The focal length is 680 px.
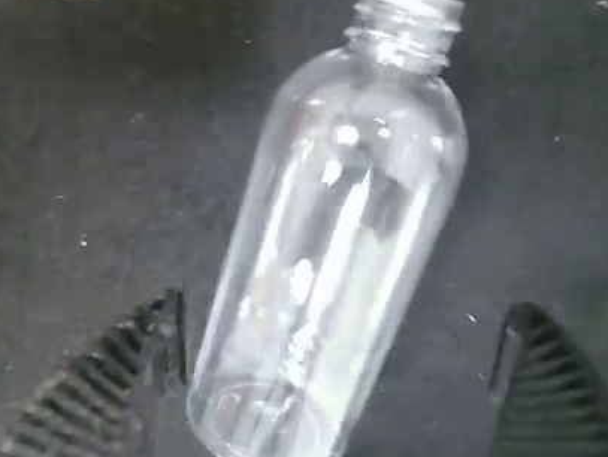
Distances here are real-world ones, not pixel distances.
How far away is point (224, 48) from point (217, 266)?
0.06 metres

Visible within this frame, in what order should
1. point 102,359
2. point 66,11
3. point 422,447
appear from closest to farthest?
1. point 102,359
2. point 66,11
3. point 422,447

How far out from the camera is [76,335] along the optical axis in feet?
0.60

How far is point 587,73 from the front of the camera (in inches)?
6.27

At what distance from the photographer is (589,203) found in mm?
172

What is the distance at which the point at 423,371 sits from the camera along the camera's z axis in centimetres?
19.1

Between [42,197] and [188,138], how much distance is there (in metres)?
0.04

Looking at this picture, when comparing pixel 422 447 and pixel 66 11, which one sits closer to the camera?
pixel 66 11

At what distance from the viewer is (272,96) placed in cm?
15.9

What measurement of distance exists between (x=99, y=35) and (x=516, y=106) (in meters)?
0.10

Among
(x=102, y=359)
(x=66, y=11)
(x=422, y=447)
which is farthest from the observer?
(x=422, y=447)

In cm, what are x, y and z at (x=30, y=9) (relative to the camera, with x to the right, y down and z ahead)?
(-6.1, -4.9, 14.8)

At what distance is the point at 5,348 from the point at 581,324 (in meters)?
0.16

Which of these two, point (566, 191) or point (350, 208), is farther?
point (566, 191)

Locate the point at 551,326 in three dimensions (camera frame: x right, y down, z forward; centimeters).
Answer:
(4.1, 1.6, 11.8)

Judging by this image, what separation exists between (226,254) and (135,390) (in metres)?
0.07

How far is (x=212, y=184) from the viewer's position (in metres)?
0.17

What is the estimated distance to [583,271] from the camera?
179 mm

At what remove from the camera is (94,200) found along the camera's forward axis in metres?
0.17

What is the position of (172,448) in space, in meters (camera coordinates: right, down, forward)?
(-0.039, 0.066, 0.200)

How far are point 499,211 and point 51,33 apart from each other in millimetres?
115

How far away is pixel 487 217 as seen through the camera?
17.3 centimetres
